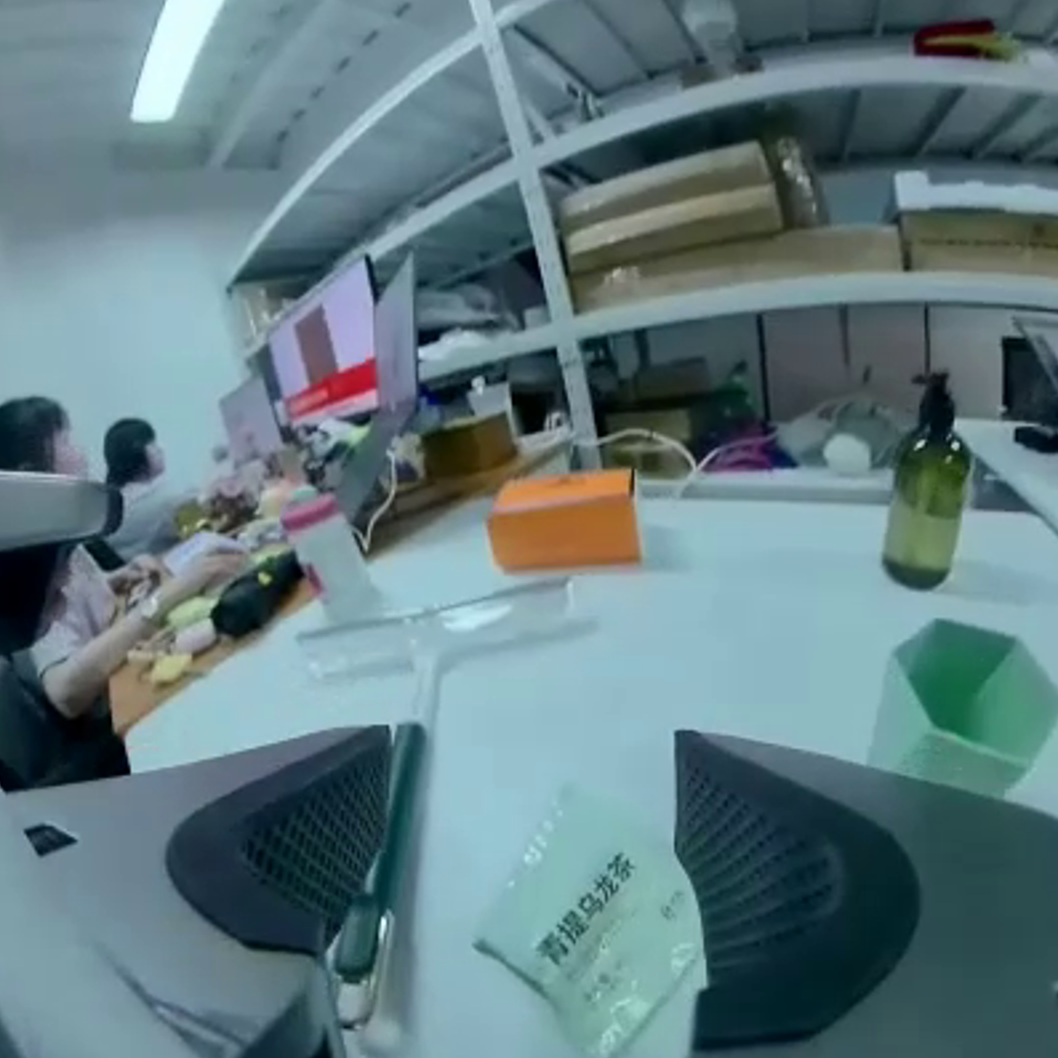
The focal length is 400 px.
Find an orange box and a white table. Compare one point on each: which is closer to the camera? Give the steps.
Orange box: at (566, 521), depth: about 41.4 cm
White table: at (747, 627), depth: about 29.4 cm
Depths: 29.4 < 41.4
Closer to the camera: white table
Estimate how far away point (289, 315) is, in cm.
107.3
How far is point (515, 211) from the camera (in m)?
1.11
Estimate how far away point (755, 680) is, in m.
0.25
